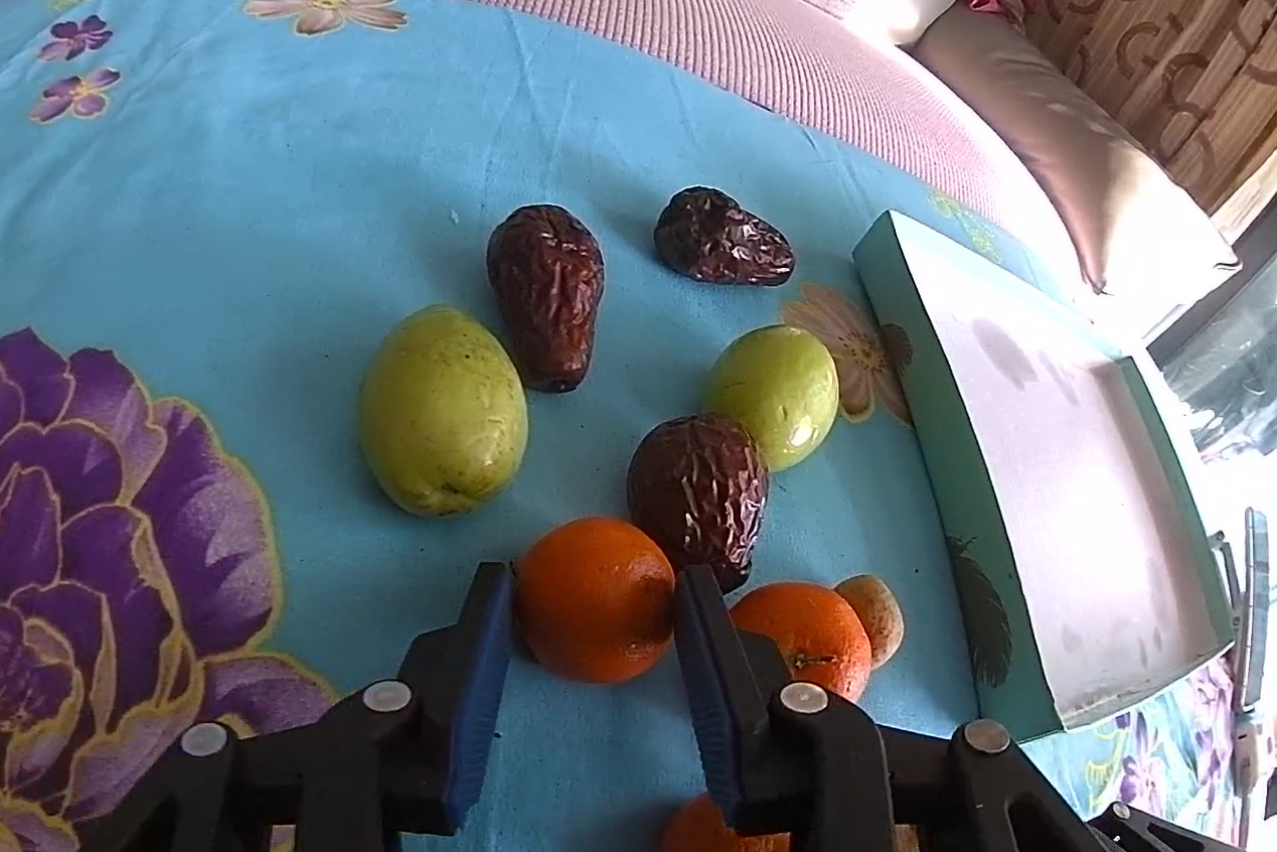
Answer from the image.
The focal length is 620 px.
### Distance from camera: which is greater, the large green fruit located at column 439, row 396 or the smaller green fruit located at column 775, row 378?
the smaller green fruit

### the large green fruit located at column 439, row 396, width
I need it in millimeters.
37 millimeters

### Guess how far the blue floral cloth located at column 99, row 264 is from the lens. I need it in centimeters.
13.4 centimeters

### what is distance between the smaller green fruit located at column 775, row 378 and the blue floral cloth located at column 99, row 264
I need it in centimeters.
19.8 centimeters

